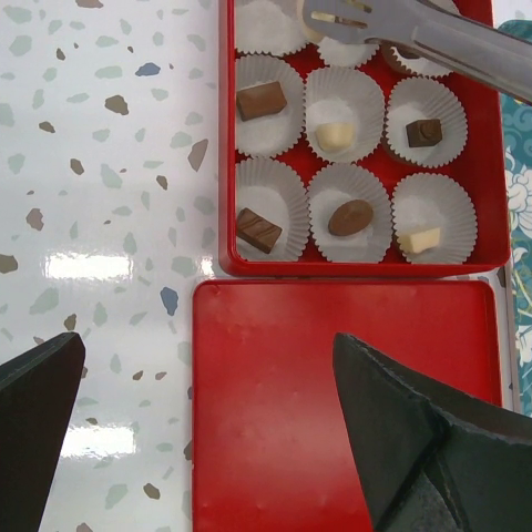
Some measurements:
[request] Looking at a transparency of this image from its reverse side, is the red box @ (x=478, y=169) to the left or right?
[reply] left
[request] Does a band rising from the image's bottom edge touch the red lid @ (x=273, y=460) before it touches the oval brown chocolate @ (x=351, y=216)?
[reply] yes
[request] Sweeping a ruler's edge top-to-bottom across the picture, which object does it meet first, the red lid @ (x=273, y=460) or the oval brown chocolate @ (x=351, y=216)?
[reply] the oval brown chocolate
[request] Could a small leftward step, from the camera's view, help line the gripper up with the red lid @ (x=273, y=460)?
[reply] no
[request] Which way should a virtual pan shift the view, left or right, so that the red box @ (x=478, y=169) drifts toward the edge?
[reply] left
